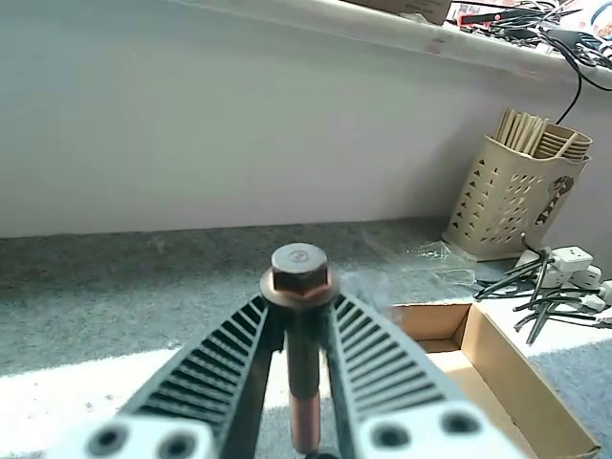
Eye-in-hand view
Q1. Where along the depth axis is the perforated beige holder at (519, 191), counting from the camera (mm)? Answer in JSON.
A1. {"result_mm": 566}

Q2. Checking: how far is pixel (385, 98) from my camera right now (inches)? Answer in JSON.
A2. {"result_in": 20.7}

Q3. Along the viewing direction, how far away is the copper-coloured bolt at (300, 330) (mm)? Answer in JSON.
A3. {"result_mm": 117}

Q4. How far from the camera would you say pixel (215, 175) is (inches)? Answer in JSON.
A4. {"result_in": 19.2}

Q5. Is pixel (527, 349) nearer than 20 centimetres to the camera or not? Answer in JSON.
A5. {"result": false}

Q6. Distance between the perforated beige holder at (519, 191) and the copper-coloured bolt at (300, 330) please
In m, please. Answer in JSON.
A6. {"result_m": 0.535}

